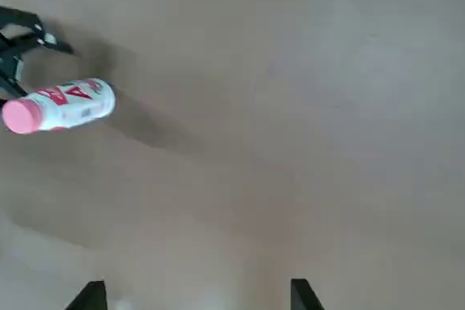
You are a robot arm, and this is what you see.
How far to go forward till I'm level with the pink cap? -> About 21.8 centimetres, forward only.
Identify whether the bottle is left or right of the gripper in the image. -> left
From the tips of the fingers, how far forward along the approach axis is the bottle? -> 28.7 centimetres along the approach axis.
Shift the hand to face the pink cap: how much over and up or down? -> Approximately 22.1 centimetres to the left and 9.5 centimetres up.
